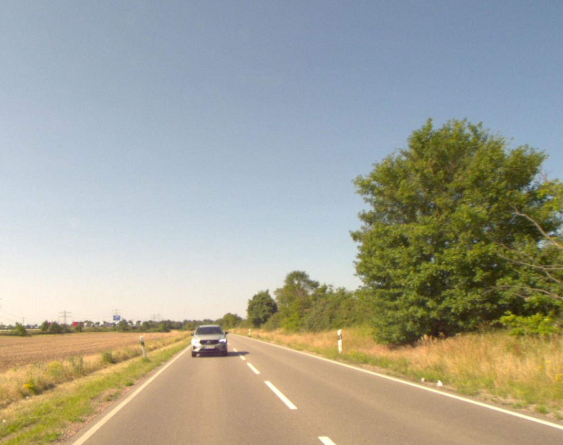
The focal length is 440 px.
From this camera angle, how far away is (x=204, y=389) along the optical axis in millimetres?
10464

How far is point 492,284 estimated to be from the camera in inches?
654

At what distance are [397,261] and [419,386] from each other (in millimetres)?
7459

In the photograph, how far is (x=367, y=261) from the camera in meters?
19.0

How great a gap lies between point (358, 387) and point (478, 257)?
271 inches

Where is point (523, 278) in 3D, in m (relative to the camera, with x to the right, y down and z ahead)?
(7.42, 1.95, 15.14)

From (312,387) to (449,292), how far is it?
1104cm

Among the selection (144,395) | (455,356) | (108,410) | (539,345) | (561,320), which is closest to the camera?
(108,410)

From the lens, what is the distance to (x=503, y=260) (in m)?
14.9

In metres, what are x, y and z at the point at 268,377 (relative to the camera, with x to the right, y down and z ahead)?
(-0.40, 4.73, 12.92)

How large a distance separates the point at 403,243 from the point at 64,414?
47.6ft

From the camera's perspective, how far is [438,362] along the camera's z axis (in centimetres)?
1220

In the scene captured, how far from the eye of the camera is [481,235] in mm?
16545

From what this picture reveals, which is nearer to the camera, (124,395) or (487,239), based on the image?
(124,395)

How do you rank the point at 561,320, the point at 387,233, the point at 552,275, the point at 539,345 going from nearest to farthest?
the point at 539,345, the point at 561,320, the point at 552,275, the point at 387,233

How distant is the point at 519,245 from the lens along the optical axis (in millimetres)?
16764

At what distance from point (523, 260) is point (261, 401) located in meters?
11.0

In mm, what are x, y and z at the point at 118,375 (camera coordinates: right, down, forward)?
(-5644, 5159, 13680)

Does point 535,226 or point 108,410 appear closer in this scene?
point 108,410

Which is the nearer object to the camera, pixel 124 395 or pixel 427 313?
pixel 124 395

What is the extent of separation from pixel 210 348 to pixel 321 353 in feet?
19.5

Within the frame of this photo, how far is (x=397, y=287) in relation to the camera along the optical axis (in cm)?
1783

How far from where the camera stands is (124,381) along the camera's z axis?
12.3 m
